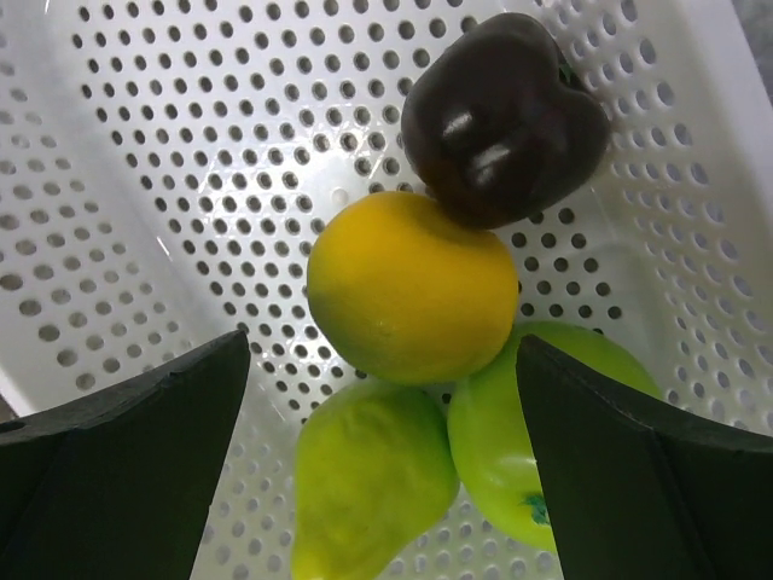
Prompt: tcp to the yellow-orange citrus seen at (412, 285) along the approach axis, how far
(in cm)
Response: 1.1 centimetres.

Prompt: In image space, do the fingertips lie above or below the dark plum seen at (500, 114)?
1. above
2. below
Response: 2

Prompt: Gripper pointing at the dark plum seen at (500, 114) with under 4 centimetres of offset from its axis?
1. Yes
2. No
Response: 2

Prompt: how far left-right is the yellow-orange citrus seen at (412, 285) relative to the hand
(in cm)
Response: 1.0 centimetres to the right.

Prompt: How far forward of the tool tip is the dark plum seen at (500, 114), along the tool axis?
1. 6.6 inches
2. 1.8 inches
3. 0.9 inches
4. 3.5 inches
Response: 2

